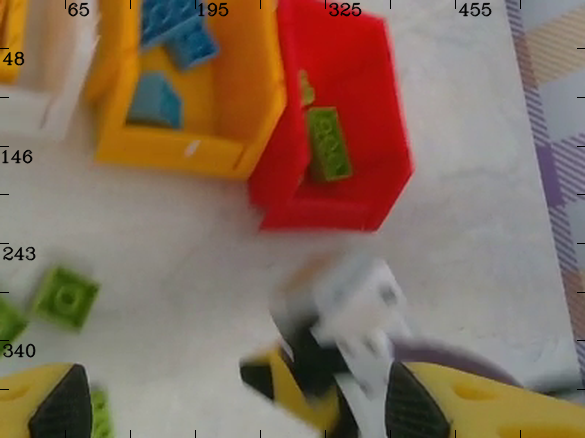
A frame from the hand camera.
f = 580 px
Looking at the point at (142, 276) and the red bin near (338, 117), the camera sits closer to the point at (142, 276).
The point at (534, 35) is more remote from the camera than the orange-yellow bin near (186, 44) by 43.4 centimeters.
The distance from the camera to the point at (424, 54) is 66.5 centimeters.
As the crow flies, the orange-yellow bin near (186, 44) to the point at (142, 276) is 17.7 centimeters.
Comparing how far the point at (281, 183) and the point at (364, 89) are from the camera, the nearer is the point at (281, 183).
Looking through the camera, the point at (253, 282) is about 44.8 centimeters away.
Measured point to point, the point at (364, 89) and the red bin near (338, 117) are 3.5 centimeters apart.
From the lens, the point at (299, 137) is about 39.9 centimeters away.
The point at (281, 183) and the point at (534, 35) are 62.2 centimeters apart.
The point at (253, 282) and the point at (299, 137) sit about 12.1 centimeters from each other.
